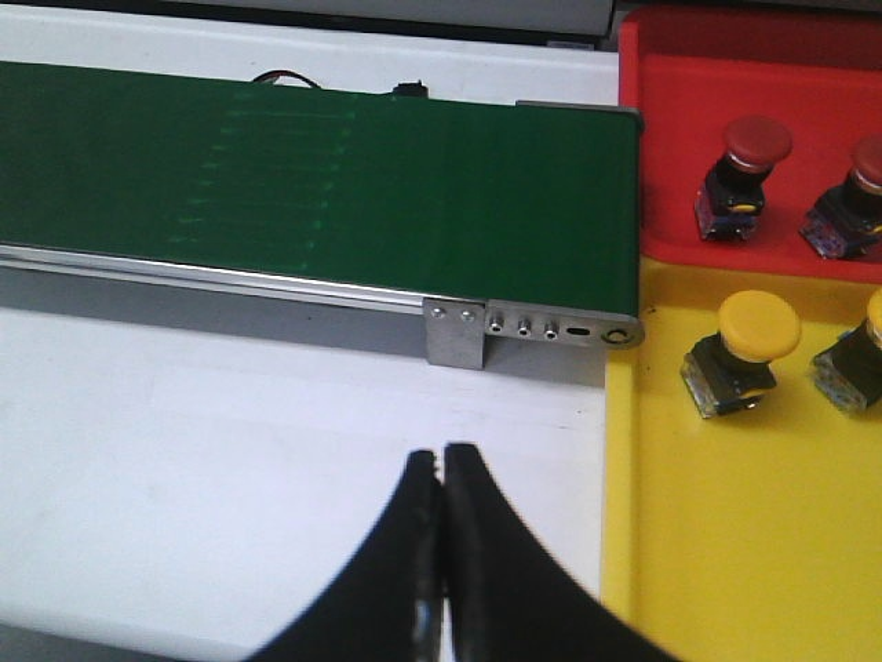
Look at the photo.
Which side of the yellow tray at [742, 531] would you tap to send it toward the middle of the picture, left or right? Right
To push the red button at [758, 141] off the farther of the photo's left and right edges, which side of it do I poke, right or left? Right
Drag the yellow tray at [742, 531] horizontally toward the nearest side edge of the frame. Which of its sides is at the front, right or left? Right
